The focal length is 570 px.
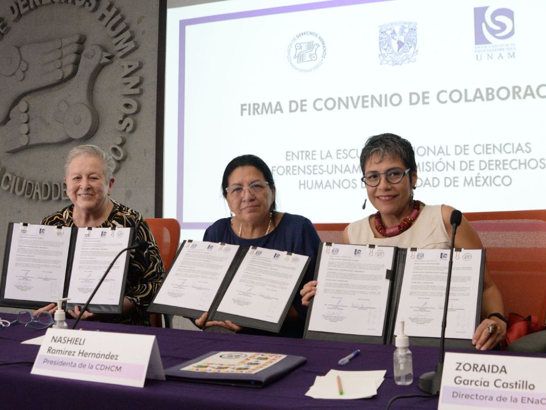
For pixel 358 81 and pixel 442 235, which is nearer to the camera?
pixel 442 235

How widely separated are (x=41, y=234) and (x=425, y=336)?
1607mm

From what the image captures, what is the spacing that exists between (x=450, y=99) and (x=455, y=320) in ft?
7.20

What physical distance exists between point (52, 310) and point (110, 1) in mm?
3152

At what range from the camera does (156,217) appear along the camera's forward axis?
4417 mm

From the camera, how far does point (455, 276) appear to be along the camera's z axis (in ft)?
5.61

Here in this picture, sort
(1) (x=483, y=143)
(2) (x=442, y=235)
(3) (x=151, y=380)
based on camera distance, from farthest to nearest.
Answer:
(1) (x=483, y=143)
(2) (x=442, y=235)
(3) (x=151, y=380)

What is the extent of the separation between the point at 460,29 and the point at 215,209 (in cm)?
205

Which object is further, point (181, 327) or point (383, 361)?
point (181, 327)

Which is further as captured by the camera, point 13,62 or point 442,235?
point 13,62

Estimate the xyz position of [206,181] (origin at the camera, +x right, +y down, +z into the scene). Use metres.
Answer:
(-0.49, -0.17, 4.21)

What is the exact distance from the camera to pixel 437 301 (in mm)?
1696

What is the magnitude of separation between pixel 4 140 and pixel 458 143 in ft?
12.6

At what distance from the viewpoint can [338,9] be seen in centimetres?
384

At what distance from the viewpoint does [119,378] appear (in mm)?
1302

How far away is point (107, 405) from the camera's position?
1.27 metres

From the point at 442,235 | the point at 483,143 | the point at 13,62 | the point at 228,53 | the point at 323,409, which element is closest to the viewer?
the point at 323,409

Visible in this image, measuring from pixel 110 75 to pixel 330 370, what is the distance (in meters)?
3.82

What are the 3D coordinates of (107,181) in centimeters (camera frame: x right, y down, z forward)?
(-79, -11, 275)

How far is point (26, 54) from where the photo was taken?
4.98 meters

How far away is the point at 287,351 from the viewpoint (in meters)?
1.64

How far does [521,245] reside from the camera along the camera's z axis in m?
2.29

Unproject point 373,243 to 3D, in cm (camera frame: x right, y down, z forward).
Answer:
(42, 16, 235)
